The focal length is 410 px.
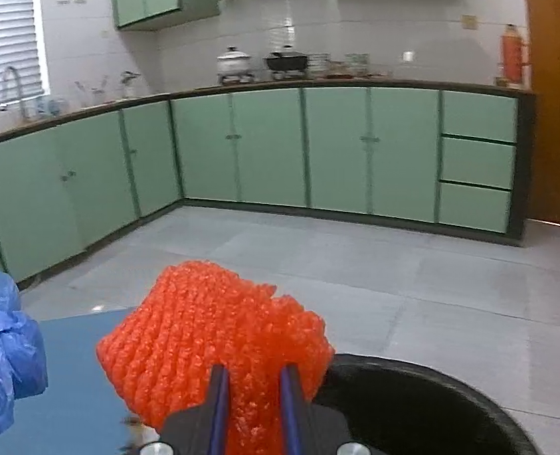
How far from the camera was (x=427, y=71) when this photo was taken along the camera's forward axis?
2.16 meters

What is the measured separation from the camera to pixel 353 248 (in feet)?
6.16

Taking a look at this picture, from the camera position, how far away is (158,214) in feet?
8.36

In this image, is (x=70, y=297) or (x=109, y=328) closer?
(x=109, y=328)

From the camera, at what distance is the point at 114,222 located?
2181mm

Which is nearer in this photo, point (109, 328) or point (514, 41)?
point (109, 328)

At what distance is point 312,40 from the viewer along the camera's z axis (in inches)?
94.76

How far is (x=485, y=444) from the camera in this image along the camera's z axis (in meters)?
0.28

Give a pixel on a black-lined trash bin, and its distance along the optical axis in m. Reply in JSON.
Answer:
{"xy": [486, 428], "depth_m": 0.288}

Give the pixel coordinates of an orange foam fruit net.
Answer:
(214, 342)

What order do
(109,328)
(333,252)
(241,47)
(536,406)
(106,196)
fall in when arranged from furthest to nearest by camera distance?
(241,47), (106,196), (333,252), (536,406), (109,328)

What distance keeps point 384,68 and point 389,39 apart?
0.615 ft

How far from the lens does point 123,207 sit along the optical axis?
7.305 feet

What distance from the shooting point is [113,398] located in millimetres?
367

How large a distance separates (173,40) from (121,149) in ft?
4.04

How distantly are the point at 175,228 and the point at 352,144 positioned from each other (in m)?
1.10

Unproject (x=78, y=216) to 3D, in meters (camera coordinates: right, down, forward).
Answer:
(-1.047, -0.081, 1.953)

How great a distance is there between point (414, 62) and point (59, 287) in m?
2.26

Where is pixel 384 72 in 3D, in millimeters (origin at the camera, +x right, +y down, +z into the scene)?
(632, -944, 2277)
